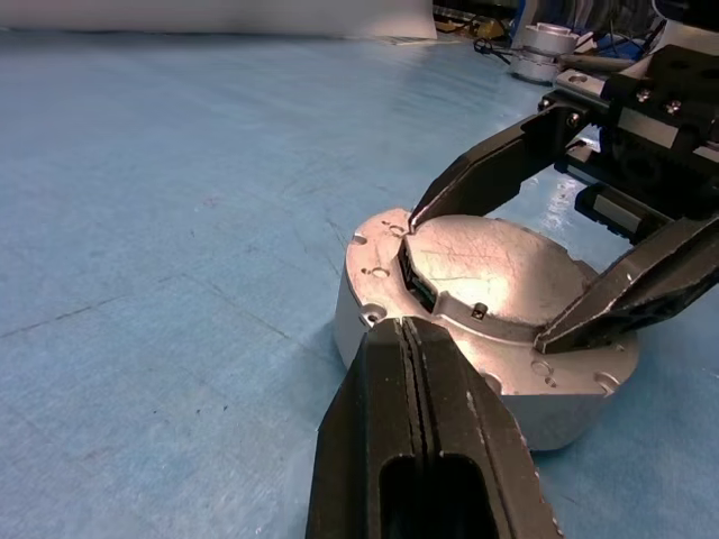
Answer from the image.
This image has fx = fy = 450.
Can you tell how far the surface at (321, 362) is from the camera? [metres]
0.148
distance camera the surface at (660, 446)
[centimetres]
14.3
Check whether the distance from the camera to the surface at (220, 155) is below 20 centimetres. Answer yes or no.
no
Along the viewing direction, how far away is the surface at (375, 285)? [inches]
5.0
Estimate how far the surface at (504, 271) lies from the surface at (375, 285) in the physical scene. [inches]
1.6
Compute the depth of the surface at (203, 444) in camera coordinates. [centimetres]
11.6
